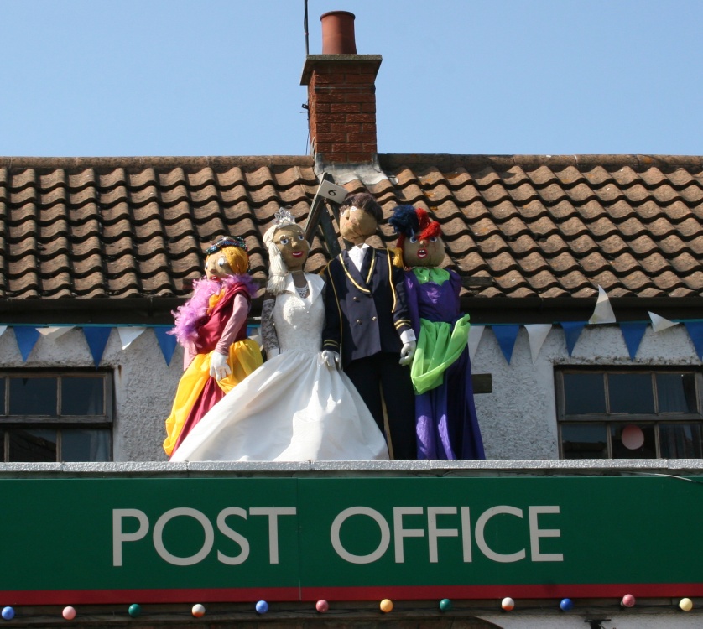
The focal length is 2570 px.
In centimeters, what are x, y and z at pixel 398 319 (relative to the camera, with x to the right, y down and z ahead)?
(28, 3, 1565)

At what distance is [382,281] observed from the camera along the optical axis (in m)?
16.0

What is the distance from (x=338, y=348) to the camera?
15.8 m

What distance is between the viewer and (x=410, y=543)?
1353 centimetres

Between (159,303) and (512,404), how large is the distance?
2.64 m

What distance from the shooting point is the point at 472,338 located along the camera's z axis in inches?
730

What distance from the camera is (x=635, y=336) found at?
18749 mm

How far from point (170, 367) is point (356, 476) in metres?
4.67

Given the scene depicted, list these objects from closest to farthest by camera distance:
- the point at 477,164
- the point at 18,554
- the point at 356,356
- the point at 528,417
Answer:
1. the point at 18,554
2. the point at 356,356
3. the point at 528,417
4. the point at 477,164

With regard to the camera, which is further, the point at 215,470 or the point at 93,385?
the point at 93,385

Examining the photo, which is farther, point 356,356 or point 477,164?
point 477,164

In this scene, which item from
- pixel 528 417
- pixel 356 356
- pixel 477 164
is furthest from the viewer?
pixel 477 164

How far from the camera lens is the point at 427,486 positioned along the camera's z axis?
44.9ft

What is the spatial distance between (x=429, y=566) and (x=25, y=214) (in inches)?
288

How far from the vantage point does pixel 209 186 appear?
21055 mm

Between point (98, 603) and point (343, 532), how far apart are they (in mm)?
1359

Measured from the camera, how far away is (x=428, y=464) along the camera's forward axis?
13.8m

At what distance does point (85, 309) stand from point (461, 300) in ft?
8.81

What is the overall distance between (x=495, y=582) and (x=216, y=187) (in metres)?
8.17

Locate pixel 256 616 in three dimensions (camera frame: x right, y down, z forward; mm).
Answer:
(-490, 1553, 13224)

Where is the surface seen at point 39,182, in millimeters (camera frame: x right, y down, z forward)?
(-2567, -1089, 21158)

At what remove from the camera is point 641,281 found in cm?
1895

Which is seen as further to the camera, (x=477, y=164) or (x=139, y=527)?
(x=477, y=164)
